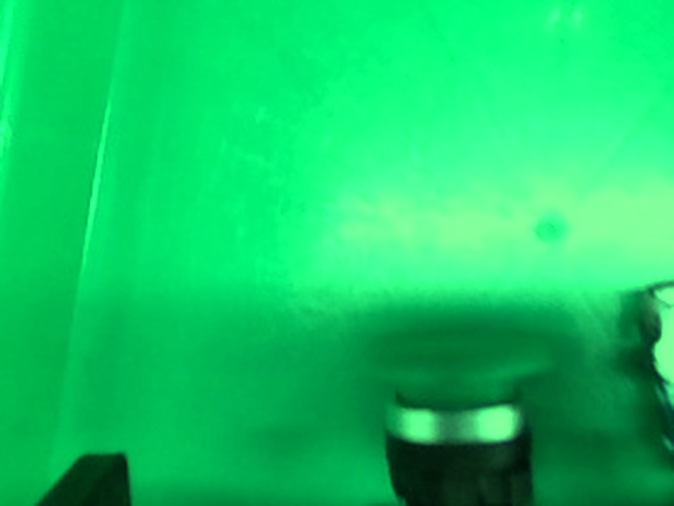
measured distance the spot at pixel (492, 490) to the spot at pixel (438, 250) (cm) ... 6
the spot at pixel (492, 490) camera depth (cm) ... 18
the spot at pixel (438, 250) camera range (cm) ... 21
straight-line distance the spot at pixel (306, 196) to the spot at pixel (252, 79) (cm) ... 3
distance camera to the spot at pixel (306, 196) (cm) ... 22
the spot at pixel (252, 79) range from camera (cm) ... 22
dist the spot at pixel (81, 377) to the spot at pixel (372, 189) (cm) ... 8
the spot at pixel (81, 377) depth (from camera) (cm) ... 23
